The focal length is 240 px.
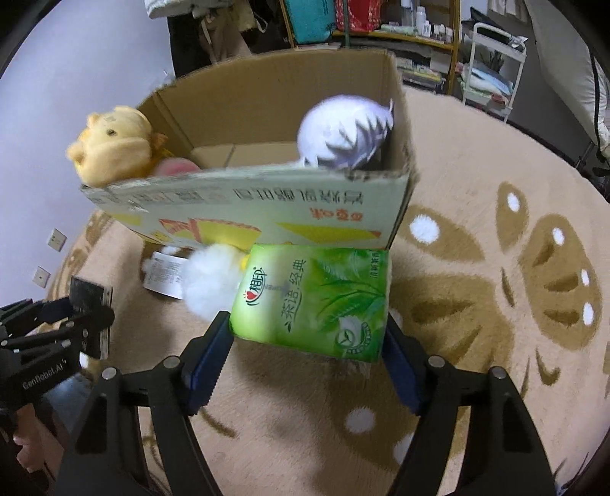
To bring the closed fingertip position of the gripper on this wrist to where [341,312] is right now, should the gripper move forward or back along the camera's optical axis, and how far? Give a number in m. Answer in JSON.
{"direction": "back", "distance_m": 0.034}

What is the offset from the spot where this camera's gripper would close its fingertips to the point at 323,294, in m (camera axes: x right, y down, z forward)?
(0.007, -0.018, -0.028)

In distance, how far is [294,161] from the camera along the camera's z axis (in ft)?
0.743

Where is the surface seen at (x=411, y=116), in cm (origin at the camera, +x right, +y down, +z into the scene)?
(14.6, -18.5, 25.6)

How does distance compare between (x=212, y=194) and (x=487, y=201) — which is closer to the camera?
(x=212, y=194)

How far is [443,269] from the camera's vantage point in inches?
6.41

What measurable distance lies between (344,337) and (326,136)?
105 mm

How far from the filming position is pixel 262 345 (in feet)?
0.534

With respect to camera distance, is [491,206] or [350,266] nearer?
[350,266]

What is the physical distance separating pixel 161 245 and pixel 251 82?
18.8 centimetres

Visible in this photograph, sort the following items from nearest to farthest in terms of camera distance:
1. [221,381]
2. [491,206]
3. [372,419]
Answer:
[372,419] < [221,381] < [491,206]

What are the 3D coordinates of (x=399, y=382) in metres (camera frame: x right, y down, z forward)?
(0.036, 0.049, 0.074)

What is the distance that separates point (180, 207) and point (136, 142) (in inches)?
2.54

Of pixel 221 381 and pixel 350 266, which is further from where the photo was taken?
pixel 221 381

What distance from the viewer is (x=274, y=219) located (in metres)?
0.120

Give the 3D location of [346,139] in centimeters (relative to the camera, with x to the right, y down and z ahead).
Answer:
(2.3, -6.2, 11.7)

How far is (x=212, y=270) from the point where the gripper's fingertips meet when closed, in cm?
7.1

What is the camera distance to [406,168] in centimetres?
7.7

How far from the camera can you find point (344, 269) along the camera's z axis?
4.11 inches

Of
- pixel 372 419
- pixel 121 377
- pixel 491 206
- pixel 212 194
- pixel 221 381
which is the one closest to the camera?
pixel 121 377

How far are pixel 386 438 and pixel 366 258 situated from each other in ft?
0.434

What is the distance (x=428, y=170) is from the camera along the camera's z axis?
0.682 ft

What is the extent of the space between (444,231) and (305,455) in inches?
8.29

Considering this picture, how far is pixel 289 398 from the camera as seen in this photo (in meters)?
0.144

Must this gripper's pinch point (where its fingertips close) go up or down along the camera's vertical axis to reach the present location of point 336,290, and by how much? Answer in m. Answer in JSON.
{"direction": "up", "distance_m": 0.020}

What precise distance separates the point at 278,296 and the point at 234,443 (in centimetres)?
13.6

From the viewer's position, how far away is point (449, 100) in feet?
0.912
